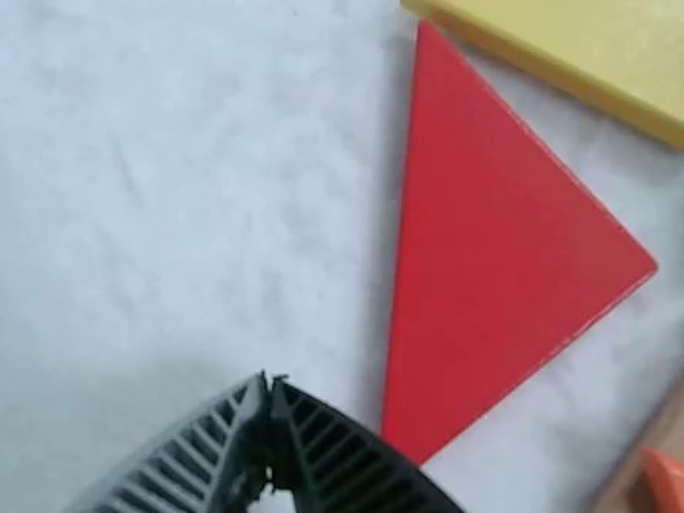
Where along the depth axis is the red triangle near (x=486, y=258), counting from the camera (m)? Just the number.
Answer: 0.133
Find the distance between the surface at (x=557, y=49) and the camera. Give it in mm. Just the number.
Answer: 139
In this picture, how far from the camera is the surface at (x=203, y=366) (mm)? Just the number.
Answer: 141
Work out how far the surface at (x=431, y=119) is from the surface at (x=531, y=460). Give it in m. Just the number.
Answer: 0.069
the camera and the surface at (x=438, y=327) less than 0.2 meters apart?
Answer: Yes.
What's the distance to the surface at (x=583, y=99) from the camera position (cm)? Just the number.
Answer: 14.1
